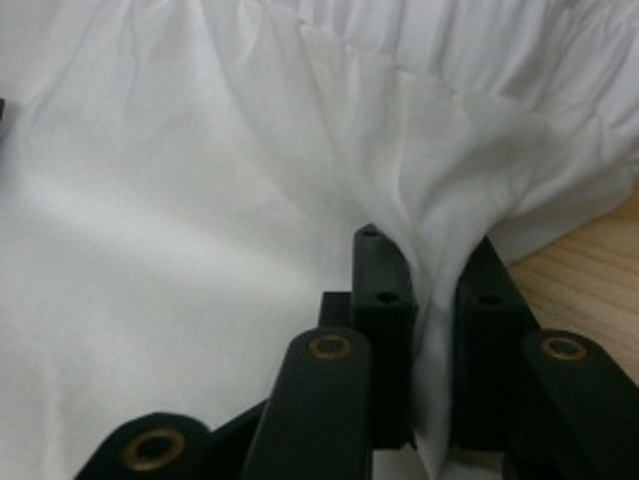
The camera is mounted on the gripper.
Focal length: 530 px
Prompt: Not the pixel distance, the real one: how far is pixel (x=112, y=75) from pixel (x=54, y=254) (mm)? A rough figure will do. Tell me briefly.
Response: Between pixel (x=112, y=75) and pixel (x=54, y=254), the distance is 53 mm.

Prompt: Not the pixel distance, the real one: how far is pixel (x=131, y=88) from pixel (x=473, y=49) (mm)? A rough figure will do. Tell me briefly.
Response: Between pixel (x=131, y=88) and pixel (x=473, y=49), the distance is 85 mm.

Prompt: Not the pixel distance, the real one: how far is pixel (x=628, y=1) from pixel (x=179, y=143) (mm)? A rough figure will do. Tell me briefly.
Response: Between pixel (x=628, y=1) and pixel (x=179, y=143), the distance is 100 mm.

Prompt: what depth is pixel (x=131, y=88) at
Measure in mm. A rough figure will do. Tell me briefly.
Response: Judging by eye, pixel (x=131, y=88) is 137 mm from the camera.

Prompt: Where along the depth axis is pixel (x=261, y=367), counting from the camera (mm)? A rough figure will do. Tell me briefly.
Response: From the lens, pixel (x=261, y=367) is about 96 mm away.

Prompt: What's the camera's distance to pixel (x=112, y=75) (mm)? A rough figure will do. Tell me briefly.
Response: In camera coordinates, pixel (x=112, y=75) has a depth of 142 mm.

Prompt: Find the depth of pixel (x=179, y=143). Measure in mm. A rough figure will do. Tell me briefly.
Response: The z-distance from the camera to pixel (x=179, y=143) is 124 mm.

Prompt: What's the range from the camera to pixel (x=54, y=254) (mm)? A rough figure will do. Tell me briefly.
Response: The distance between the lens and pixel (x=54, y=254) is 115 mm.

